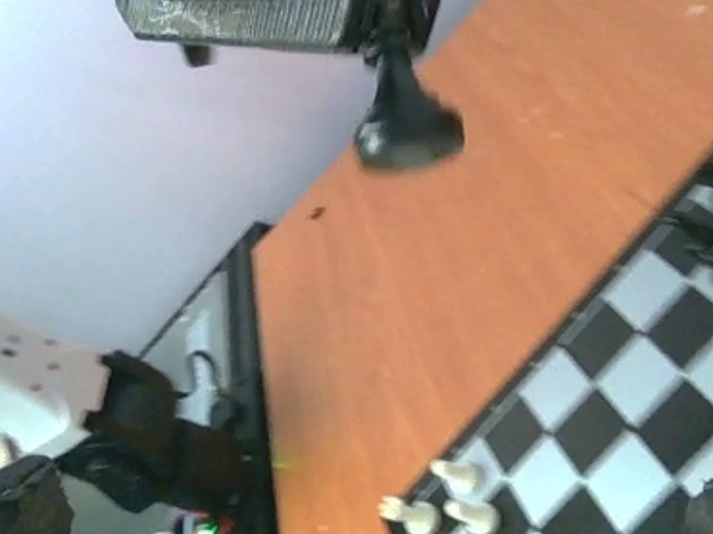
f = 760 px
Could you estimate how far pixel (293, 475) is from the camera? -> Somewhere near 54.2 centimeters.
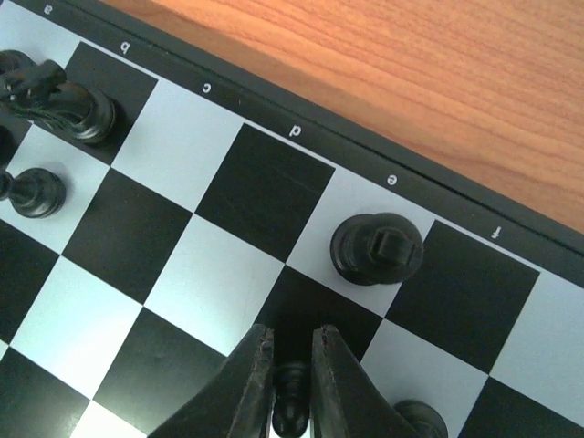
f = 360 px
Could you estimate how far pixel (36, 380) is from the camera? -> Somewhere near 10.7 centimeters.
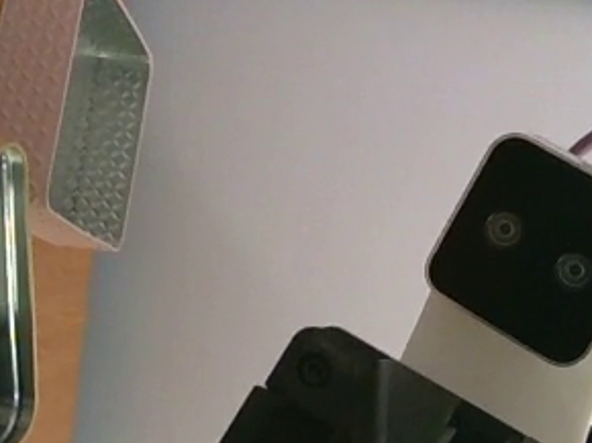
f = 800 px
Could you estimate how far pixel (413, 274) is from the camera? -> Somewhere near 81.2 centimeters.
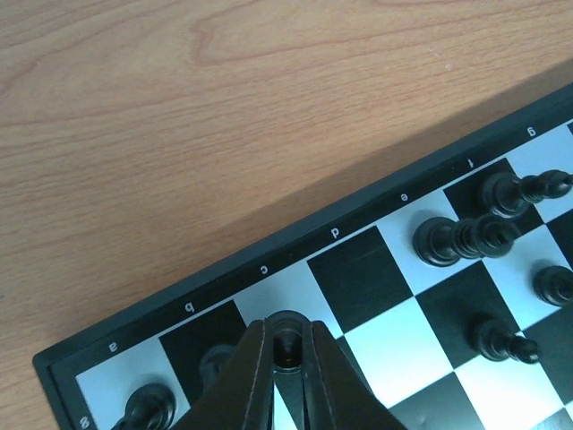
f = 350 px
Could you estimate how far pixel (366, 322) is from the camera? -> Somewhere near 13.4 centimeters.
